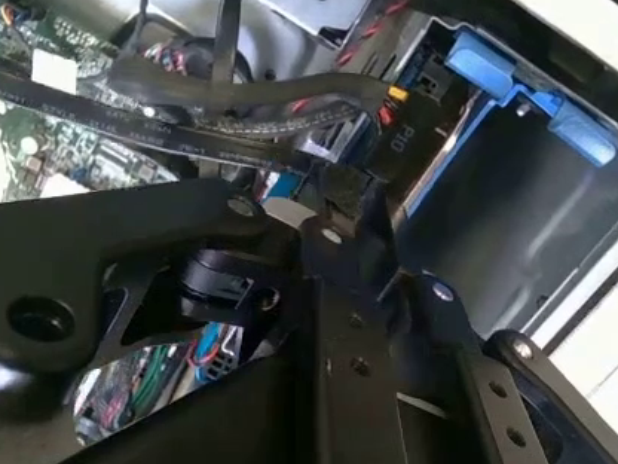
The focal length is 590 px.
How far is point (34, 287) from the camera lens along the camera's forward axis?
0.236 feet

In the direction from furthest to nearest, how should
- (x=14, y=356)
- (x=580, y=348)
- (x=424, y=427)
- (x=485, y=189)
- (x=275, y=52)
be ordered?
(x=580, y=348), (x=275, y=52), (x=485, y=189), (x=424, y=427), (x=14, y=356)

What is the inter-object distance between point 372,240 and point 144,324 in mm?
51

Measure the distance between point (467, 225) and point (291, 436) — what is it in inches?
6.84

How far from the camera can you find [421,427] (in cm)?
8.6

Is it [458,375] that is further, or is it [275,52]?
[275,52]

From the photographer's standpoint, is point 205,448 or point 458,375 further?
point 458,375

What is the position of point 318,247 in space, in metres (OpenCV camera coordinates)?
(0.002, 0.003, 0.112)

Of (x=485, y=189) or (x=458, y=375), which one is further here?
(x=485, y=189)

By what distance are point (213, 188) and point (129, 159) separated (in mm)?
200

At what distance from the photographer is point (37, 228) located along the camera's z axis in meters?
0.082

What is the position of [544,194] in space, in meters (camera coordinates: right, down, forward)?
(0.080, -0.013, 0.196)

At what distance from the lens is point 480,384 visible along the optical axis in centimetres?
9.1

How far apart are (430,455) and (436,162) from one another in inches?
3.60

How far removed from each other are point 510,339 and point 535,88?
74 mm

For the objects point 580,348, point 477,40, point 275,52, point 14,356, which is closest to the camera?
point 14,356

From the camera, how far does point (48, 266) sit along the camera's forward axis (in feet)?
0.250

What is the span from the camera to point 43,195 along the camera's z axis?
0.300 metres

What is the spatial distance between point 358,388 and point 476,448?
18mm

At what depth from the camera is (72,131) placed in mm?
296

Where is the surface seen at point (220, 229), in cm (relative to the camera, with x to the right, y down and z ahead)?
(-1.5, 0.0, 10.3)

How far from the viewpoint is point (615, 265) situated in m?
0.144

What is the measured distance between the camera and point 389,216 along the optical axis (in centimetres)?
14.9
